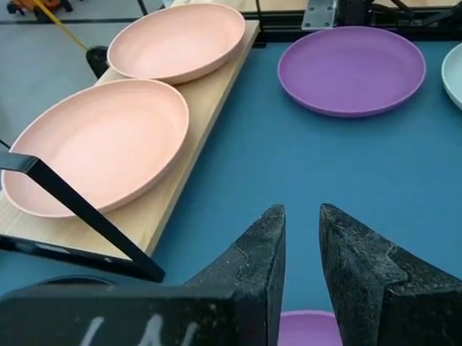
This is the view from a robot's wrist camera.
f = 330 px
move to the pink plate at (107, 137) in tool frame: left 207 mm; down 43 mm; forward 276 mm
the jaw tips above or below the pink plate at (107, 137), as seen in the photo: below
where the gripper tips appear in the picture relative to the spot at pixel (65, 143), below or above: below
